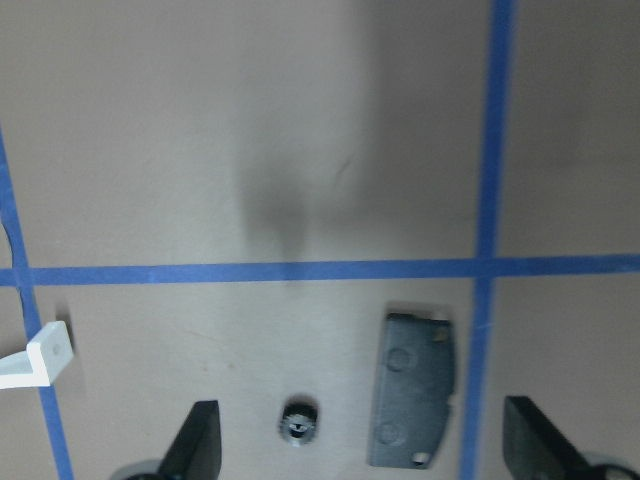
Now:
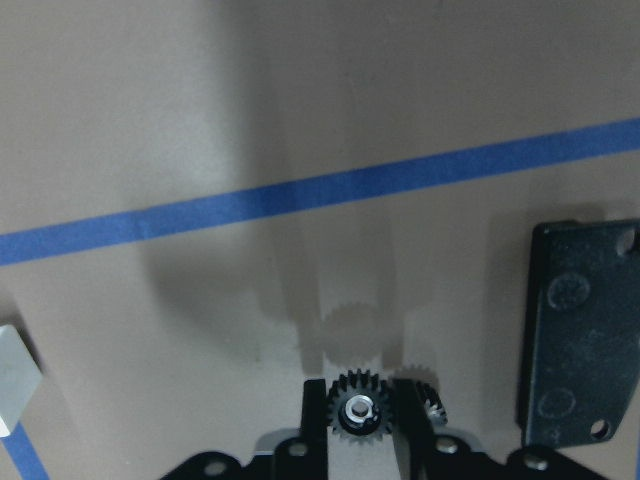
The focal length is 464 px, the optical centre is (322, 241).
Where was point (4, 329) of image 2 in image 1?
[58, 323]
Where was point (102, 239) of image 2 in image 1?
[126, 279]
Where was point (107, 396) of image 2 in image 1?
[109, 376]
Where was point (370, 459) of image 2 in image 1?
[271, 452]
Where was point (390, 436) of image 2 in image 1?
on the gripper
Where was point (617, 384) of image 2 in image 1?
[435, 428]
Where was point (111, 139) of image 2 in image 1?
[142, 224]
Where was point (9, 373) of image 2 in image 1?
[56, 349]
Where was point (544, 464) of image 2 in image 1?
on the gripper
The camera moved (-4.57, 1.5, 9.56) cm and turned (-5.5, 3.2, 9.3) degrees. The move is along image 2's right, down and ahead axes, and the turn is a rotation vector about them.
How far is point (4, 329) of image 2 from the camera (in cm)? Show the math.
Same point in image 1: (58, 323)
Lens distortion: small
Without the rotation = (58, 323) rotated by (5.5, -3.2, -9.3) degrees = (41, 324)
Shift in x = 41 - 4 = 37 px
Pixels from centre = 41 - 322 = -281 px
Depth = (focal length × move right - pixels from centre × move ahead) / shift = (464 × (-4.57) - (-281) × 9.56) / 37 = (-2120.48 - (-2686.36)) / 37 = 565.88 / 37 = 15.3 cm
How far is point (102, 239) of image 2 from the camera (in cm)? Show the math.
Same point in image 1: (126, 279)
Lens distortion: small
Without the rotation = (126, 279) rotated by (5.5, -3.2, -9.3) degrees = (102, 269)
Shift in y = 269 - 239 = 30 px
Pixels from centre = 269 - 241 = 28 px
Depth = (focal length × move down - pixels from centre × move ahead) / shift = (464 × 1.5 - 28 × 9.56) / 30 = (696 - 267.68) / 30 = 428.32 / 30 = 14.3 cm
